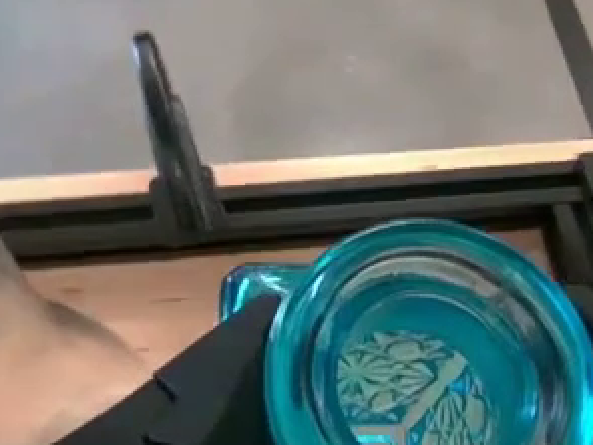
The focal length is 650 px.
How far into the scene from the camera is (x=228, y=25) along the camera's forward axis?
5.182ft

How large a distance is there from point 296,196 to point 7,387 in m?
0.13

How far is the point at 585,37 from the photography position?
1.50m

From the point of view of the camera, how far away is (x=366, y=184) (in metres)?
0.26

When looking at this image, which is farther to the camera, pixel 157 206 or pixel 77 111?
pixel 77 111

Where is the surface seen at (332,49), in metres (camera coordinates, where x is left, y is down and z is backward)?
(-0.087, -0.401, -1.516)

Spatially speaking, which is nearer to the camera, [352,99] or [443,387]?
[443,387]

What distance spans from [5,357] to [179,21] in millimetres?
1452

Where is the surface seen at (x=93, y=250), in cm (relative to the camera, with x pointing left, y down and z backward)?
(7.9, 1.1, -26.8)

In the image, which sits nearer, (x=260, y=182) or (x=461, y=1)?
(x=260, y=182)

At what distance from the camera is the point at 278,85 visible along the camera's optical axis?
4.826 feet

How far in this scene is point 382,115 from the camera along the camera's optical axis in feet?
4.62

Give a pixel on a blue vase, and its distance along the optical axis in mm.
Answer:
(427, 383), 95 mm

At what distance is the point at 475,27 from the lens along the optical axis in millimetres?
1530

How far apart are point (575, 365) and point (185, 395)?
48 mm

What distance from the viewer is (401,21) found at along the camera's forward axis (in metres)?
1.55

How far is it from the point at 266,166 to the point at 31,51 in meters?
1.46

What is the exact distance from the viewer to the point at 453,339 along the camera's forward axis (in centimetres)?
9.6
